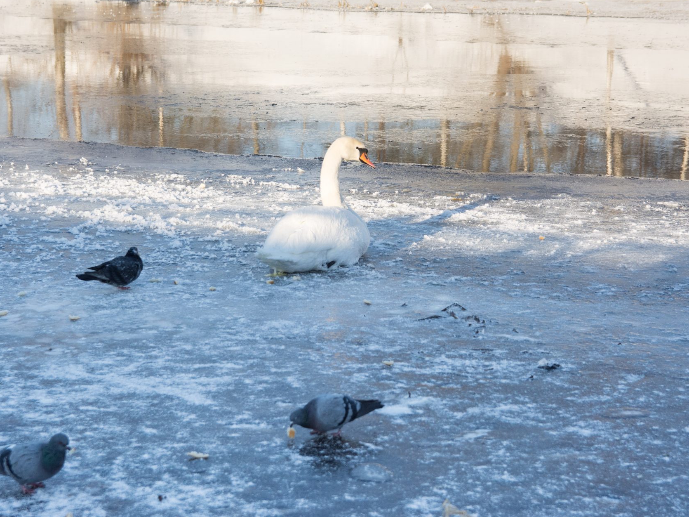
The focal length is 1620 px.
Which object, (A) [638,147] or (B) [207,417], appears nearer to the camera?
(B) [207,417]

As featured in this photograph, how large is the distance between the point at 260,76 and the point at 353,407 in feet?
88.2

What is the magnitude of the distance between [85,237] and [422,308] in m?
3.94

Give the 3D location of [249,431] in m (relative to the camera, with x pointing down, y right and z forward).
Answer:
(0.79, -0.44, 7.43)

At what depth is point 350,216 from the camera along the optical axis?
12.5 m

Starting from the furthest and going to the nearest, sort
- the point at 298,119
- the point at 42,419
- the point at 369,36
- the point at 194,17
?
the point at 194,17 > the point at 369,36 > the point at 298,119 > the point at 42,419

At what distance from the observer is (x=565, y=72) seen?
3524cm

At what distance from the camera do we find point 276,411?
782cm

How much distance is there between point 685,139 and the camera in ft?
76.8

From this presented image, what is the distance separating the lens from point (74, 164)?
19.1 metres

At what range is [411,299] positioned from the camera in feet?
36.4

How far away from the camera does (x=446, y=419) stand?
305 inches

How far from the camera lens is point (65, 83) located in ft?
103

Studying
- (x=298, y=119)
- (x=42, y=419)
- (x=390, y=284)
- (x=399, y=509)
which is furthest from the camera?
(x=298, y=119)

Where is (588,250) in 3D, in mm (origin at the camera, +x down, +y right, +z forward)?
(-68, 2023, 13403)

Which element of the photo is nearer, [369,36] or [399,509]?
[399,509]

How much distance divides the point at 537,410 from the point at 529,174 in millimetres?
11596

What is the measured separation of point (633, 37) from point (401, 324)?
129 feet

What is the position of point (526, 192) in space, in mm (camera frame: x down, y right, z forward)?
(-725, 1985, 17628)

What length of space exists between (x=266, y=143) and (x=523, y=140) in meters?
3.72

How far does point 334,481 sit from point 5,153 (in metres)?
14.2

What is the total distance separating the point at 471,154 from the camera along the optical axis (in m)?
21.6

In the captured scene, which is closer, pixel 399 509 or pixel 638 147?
pixel 399 509
